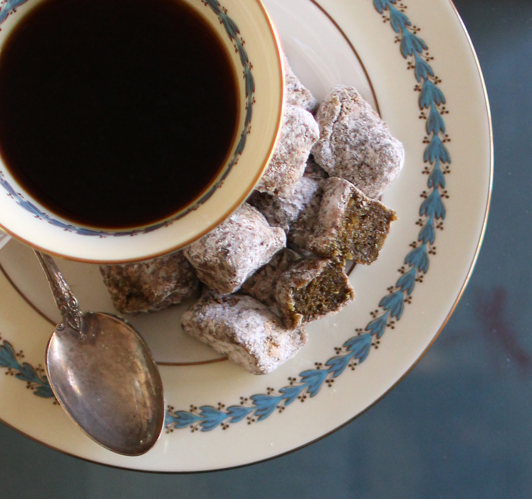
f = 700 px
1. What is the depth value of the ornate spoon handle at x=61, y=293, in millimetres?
227 mm.
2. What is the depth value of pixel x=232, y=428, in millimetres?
232 mm.
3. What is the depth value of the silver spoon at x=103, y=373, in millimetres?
233 mm.
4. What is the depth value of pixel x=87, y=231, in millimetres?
200 mm.
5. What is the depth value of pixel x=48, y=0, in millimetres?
209 mm.
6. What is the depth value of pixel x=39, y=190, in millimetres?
205 mm.
